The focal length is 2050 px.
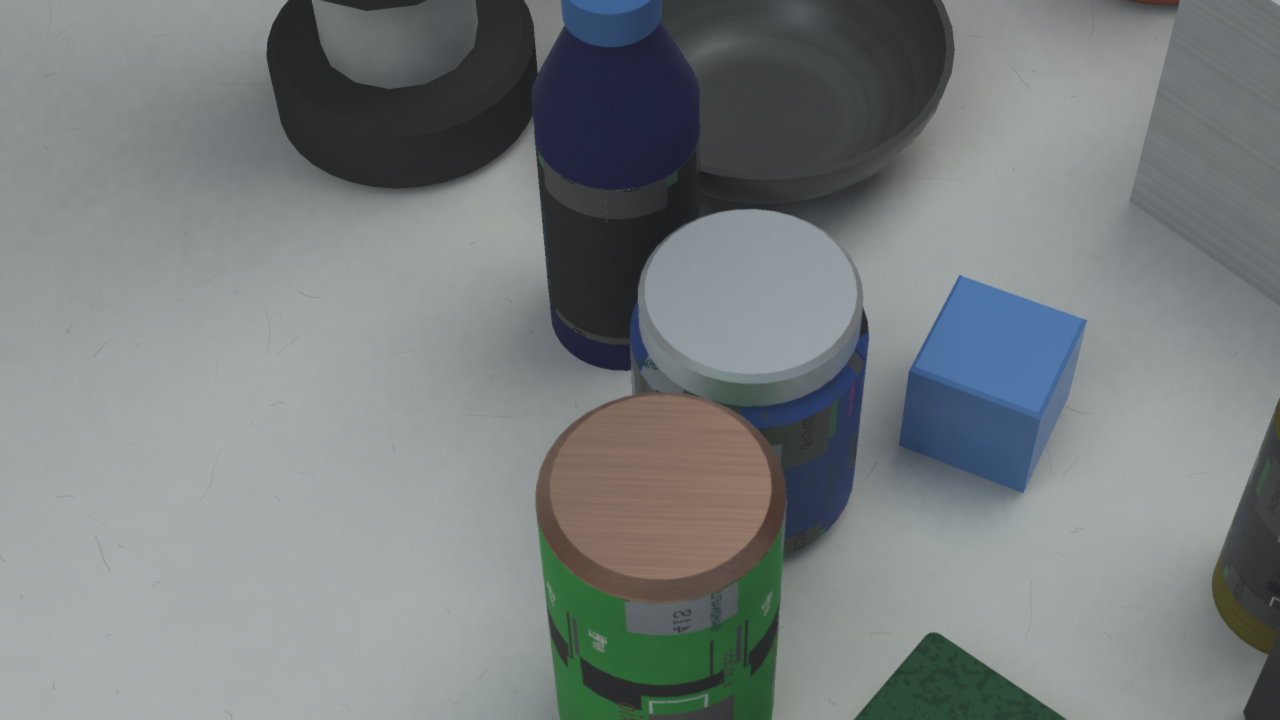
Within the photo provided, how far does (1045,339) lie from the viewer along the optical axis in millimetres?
661

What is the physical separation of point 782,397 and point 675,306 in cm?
4.1

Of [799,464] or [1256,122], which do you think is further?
[1256,122]

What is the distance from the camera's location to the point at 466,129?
747mm

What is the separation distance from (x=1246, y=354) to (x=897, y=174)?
14.3cm

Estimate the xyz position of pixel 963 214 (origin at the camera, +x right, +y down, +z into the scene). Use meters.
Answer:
(0.119, -0.053, 0.753)

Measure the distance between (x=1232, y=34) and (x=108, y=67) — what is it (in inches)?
16.77

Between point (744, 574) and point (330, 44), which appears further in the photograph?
point (330, 44)

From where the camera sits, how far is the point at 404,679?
2.104 feet

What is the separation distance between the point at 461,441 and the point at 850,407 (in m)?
0.147

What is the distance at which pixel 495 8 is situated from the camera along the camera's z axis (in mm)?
774

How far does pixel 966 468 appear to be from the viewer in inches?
26.82

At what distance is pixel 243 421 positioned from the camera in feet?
2.307

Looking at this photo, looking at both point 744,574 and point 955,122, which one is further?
point 955,122

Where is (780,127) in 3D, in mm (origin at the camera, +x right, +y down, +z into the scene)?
(53, -88, 776)

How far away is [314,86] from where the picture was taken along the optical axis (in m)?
0.751

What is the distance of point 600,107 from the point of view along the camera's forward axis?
0.619m

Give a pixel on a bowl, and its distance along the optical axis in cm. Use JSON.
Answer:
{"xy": [808, 89], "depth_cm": 78.8}

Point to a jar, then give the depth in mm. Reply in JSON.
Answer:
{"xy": [763, 345], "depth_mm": 593}
